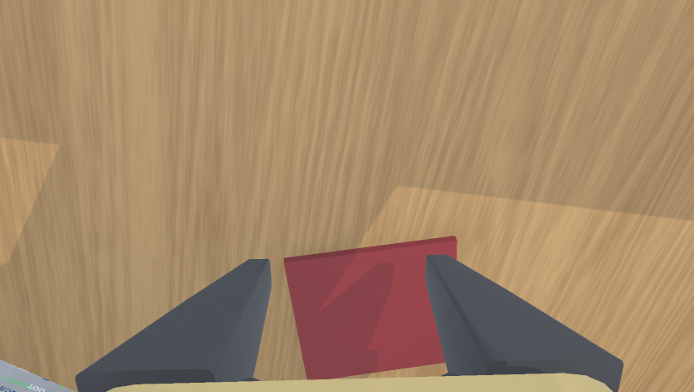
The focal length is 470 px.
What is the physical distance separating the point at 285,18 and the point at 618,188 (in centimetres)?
13.5

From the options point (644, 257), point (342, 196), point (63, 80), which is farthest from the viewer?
point (644, 257)

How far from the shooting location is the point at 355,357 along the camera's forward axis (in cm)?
20.0

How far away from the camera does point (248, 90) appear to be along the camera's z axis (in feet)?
0.47

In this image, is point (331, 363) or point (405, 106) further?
point (331, 363)

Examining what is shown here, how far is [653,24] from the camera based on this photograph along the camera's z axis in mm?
146

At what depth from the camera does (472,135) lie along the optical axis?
0.520 feet

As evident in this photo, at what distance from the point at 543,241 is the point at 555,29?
8.1 centimetres

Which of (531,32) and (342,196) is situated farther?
(342,196)

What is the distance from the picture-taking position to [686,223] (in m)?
0.18

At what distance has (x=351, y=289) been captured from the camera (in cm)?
18.2

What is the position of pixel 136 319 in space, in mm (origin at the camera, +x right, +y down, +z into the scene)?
(-83, 48, 184)

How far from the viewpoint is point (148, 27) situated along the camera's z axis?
0.13m

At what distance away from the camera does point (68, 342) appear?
186 mm

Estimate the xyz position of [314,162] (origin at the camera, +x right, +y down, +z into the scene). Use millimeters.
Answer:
(-11, -11, 158)

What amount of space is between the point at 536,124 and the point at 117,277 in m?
0.16

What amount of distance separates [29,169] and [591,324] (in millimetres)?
229
